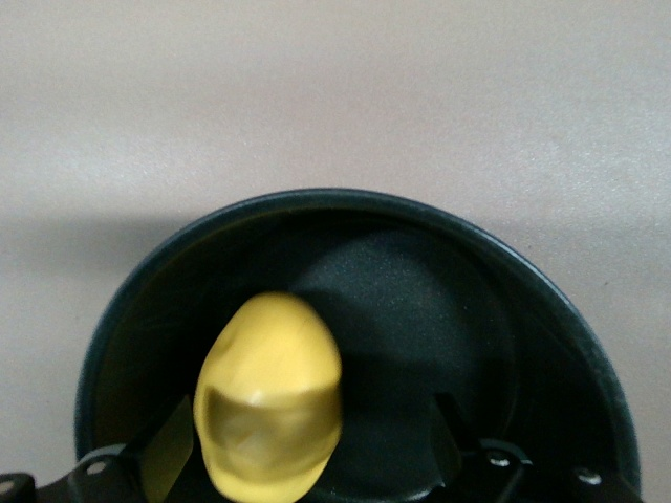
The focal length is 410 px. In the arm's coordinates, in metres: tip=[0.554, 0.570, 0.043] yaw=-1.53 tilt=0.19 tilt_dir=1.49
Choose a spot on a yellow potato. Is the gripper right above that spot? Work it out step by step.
Yellow potato: pixel (266, 402)
Where the gripper would land: (311, 400)
Offset right in the picture ~ -0.012 m
Offset up in the picture ~ 0.007 m
Picture right, in the arm's axes = (cos(yaw), sin(yaw)) = (cos(-1.53), sin(-1.53)) = (0.041, -0.999)
Picture up, in the arm's axes = (-sin(yaw), cos(yaw)) = (0.999, 0.041)
Move = offset right * picture right + offset up * picture up = -0.012 * (0.041, -0.999) + 0.007 * (0.999, 0.041) = (0.007, 0.012) m
Goal = tip + move = (0.554, 0.570) + (0.007, 0.012) = (0.561, 0.582) m
Length of the move = sqrt(0.007**2 + 0.012**2) = 0.014 m
Lined up (within 0.02 m)? 0.014 < 0.02, so yes
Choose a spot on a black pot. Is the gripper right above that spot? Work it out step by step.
Black pot: pixel (432, 308)
Where the gripper would land: (311, 400)
Offset right in the picture ~ 0.049 m
Offset up in the picture ~ 0.031 m
Picture right, in the arm's axes = (cos(yaw), sin(yaw)) = (cos(-1.53), sin(-1.53)) = (0.041, -0.999)
Picture up, in the arm's axes = (-sin(yaw), cos(yaw)) = (0.999, 0.041)
Move = offset right * picture right + offset up * picture up = 0.049 * (0.041, -0.999) + 0.031 * (0.999, 0.041) = (0.033, -0.048) m
Goal = tip + move = (0.554, 0.570) + (0.033, -0.048) = (0.587, 0.522) m
Length of the move = sqrt(0.033**2 + (-0.048)**2) = 0.058 m
Lined up (within 0.02 m)? 0.058 >= 0.02, so no
